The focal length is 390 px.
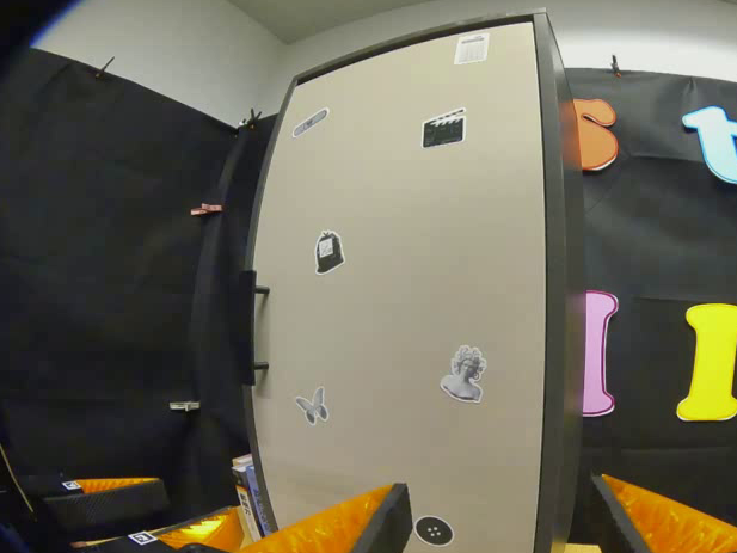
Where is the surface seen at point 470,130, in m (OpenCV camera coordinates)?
(0.081, -0.150, 0.317)

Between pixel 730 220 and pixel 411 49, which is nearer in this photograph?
pixel 411 49

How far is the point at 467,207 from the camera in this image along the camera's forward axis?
30.6 cm

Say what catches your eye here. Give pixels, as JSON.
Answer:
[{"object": "door", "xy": [404, 351]}]

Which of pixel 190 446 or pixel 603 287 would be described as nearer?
pixel 603 287

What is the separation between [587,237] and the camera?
2.193 feet

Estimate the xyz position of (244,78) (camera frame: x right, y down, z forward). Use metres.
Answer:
(-0.583, -0.905, 1.344)

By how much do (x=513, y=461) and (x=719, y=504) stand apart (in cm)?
72.1

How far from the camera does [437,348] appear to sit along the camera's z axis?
30.4 centimetres

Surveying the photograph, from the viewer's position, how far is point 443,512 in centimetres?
28.2

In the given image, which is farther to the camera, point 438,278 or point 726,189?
point 726,189

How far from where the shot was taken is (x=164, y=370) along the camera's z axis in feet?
3.62

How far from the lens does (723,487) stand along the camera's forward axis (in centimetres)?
42.2

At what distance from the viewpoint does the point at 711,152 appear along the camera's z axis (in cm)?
55.0

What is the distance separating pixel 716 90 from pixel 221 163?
1464 millimetres

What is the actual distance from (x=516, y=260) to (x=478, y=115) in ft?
0.53

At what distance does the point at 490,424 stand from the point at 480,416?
0.01 m

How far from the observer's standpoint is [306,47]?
130.0cm
